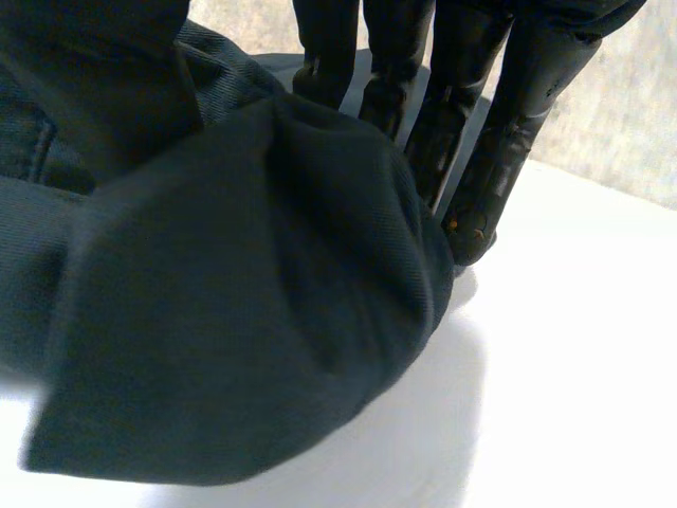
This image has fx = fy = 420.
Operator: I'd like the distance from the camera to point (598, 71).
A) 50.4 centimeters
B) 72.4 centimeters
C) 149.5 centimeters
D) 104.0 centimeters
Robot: A
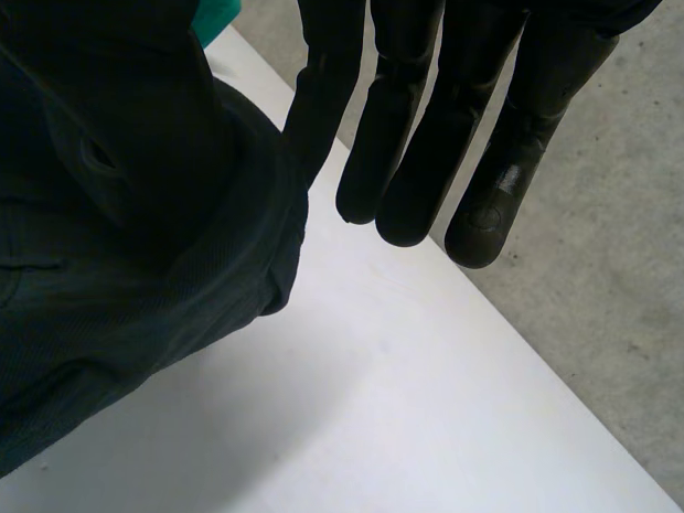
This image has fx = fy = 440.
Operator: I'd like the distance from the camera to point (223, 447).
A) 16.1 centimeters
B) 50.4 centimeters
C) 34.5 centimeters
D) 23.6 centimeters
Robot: D
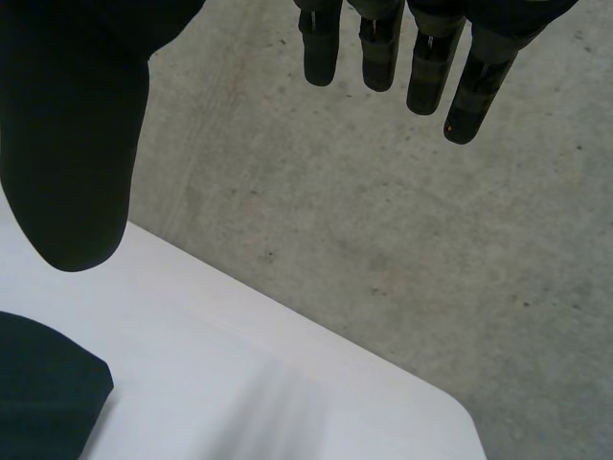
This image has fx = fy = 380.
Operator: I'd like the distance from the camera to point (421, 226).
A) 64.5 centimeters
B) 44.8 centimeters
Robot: A
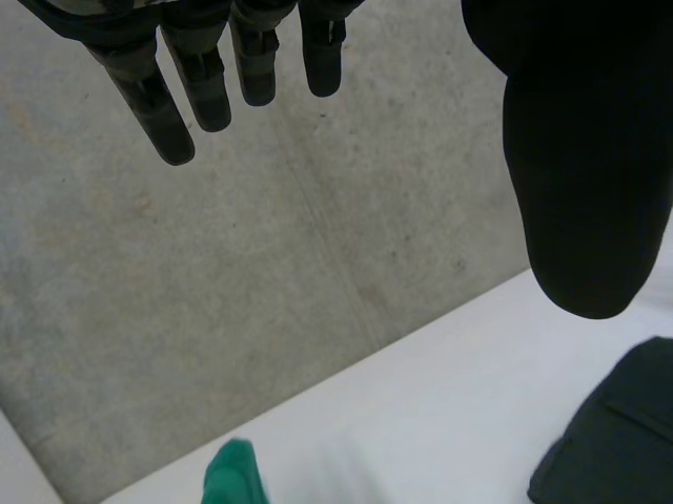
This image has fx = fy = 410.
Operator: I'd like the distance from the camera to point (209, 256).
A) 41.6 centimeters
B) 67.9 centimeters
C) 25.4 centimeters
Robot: B
